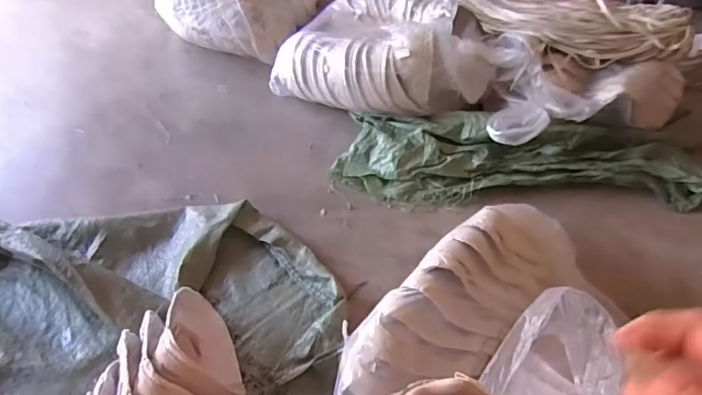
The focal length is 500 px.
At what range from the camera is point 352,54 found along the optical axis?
104.3 centimetres

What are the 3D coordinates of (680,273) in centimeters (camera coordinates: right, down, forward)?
(62.2, 14.3, 93.0)

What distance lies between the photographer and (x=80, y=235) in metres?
0.881

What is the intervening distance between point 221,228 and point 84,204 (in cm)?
28.3

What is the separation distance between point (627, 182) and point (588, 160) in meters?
0.089

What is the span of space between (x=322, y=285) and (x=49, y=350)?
0.433 meters

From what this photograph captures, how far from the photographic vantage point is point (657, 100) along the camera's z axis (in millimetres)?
1051

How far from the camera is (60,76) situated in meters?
1.210

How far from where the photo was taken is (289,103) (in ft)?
3.918

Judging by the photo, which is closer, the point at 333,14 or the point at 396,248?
the point at 396,248

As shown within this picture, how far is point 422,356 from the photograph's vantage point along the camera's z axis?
671 mm

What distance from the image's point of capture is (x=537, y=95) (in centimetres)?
103.4

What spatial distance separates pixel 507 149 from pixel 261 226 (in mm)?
568

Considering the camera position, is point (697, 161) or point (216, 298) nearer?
point (216, 298)

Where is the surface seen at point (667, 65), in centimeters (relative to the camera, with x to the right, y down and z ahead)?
(66.5, -27.6, 104.3)

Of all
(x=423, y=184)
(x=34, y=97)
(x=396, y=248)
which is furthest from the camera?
(x=34, y=97)

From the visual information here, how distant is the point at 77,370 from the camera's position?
29.26 inches

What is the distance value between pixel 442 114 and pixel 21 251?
82.3 centimetres

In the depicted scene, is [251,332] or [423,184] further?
[423,184]

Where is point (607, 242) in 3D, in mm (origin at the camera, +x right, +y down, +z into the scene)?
(499, 88, 962)

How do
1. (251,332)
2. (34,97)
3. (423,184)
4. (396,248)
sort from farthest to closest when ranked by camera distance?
(34,97), (423,184), (396,248), (251,332)

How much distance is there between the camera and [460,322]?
70.0 cm

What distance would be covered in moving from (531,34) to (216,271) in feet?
2.607
